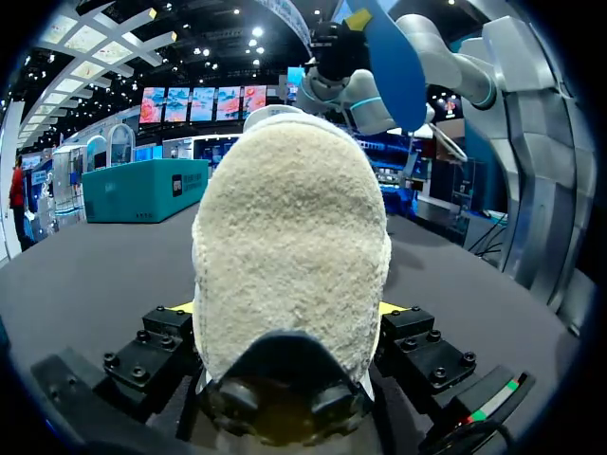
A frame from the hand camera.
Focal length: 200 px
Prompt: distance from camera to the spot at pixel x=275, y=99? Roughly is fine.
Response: about 450 cm

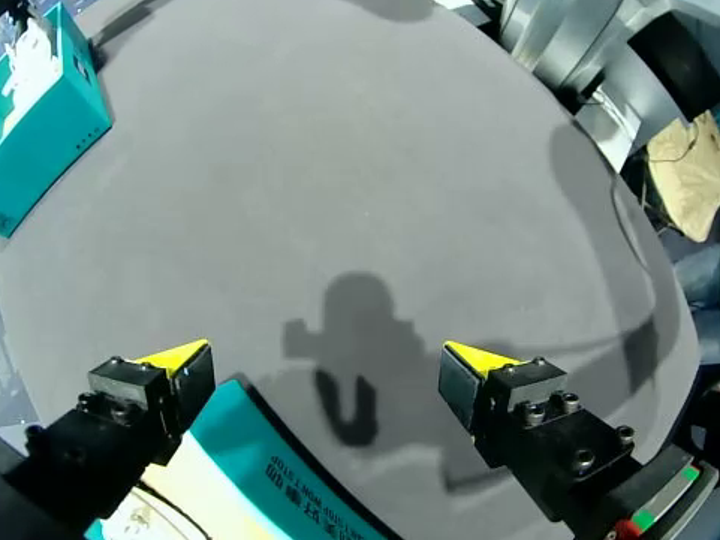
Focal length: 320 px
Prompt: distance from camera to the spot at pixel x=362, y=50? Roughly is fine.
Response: about 38 cm

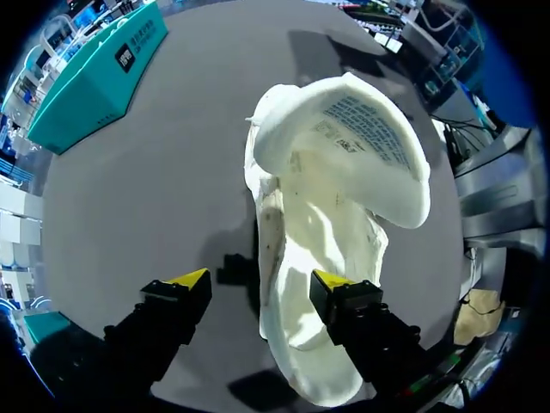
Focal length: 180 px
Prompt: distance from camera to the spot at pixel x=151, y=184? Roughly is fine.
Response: about 20 cm

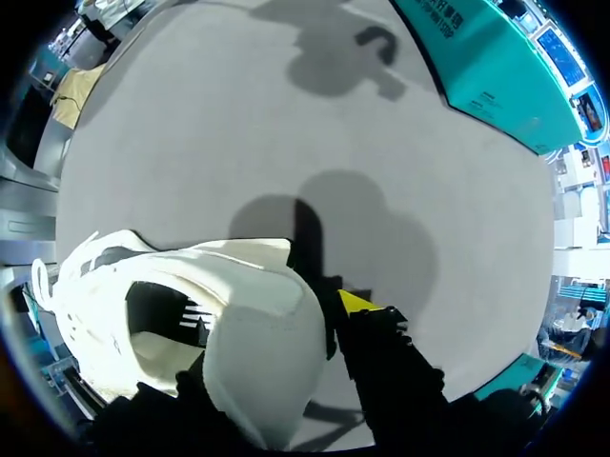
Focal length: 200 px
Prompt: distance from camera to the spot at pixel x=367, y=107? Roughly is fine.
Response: about 16 cm

